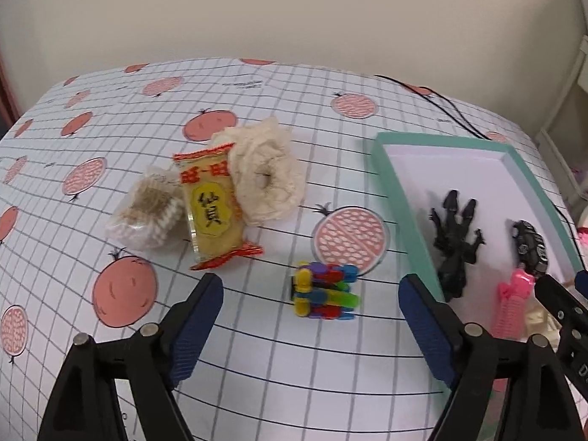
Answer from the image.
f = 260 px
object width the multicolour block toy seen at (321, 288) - 3.7 cm
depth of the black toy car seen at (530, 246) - 18.9 cm
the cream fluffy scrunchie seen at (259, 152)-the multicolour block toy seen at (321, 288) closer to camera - the multicolour block toy
